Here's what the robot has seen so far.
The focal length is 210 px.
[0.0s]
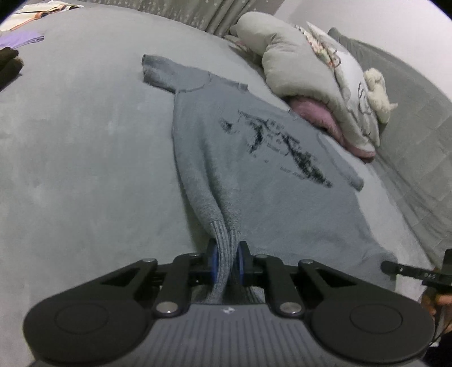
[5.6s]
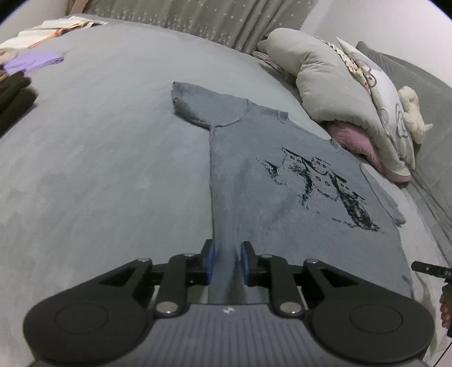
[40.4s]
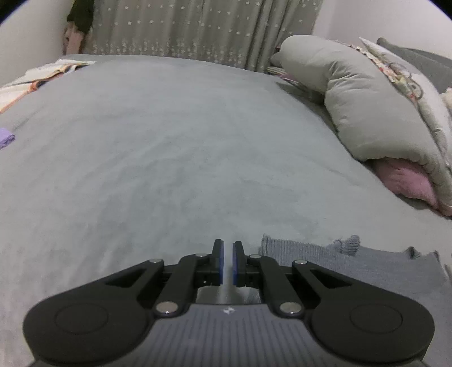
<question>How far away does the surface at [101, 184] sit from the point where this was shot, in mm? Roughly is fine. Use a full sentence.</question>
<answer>In camera coordinates, the surface at [101, 184] has a depth of 213 mm.</answer>
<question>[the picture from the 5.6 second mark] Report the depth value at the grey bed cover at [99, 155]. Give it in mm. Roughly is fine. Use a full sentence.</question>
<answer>Measured from the camera, the grey bed cover at [99, 155] is 191 mm away.</answer>
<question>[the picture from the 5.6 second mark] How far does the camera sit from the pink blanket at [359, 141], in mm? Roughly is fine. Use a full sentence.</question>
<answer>The photo places the pink blanket at [359, 141] at a depth of 570 mm.</answer>
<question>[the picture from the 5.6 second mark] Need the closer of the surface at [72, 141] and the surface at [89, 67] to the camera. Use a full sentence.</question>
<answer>In the comparison between the surface at [72, 141] and the surface at [89, 67], the closer to the camera is the surface at [72, 141].</answer>
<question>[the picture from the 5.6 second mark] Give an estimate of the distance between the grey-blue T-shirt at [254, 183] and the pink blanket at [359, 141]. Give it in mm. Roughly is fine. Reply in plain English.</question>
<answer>Straight-line distance, the grey-blue T-shirt at [254, 183] to the pink blanket at [359, 141]: 526 mm.</answer>
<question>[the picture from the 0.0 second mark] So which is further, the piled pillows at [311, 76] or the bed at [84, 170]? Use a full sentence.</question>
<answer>When the piled pillows at [311, 76] and the bed at [84, 170] are compared by camera distance, the farther is the piled pillows.</answer>
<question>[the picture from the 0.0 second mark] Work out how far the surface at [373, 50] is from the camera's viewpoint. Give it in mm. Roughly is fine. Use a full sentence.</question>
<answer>The surface at [373, 50] lies at roughly 905 mm from the camera.</answer>
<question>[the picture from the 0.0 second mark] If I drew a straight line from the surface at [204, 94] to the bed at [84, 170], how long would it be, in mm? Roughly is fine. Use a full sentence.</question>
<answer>The straight-line distance between the surface at [204, 94] and the bed at [84, 170] is 278 mm.</answer>
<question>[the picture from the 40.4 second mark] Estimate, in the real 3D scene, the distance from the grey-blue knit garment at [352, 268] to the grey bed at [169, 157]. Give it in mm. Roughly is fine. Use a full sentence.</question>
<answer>The vector from the grey-blue knit garment at [352, 268] to the grey bed at [169, 157] has a length of 265 mm.</answer>
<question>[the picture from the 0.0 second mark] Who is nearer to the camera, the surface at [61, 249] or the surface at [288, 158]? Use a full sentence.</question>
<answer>For the surface at [61, 249] versus the surface at [288, 158], closer to the camera is the surface at [61, 249].</answer>
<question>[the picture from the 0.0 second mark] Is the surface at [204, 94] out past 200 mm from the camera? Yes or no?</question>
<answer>yes</answer>
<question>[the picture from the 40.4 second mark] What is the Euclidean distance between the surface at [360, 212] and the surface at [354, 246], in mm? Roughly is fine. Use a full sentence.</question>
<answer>The surface at [360, 212] and the surface at [354, 246] are 108 mm apart.</answer>
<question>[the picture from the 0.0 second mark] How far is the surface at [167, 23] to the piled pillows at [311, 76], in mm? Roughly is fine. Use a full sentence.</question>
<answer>The straight-line distance between the surface at [167, 23] and the piled pillows at [311, 76] is 833 mm.</answer>
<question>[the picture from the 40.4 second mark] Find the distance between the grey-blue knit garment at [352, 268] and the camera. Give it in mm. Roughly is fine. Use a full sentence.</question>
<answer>The depth at the grey-blue knit garment at [352, 268] is 186 mm.</answer>
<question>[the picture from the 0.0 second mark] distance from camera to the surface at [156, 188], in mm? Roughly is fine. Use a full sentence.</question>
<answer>The z-distance from the camera to the surface at [156, 188] is 194 mm.</answer>
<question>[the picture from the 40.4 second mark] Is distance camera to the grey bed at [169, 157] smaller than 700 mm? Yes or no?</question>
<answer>yes</answer>
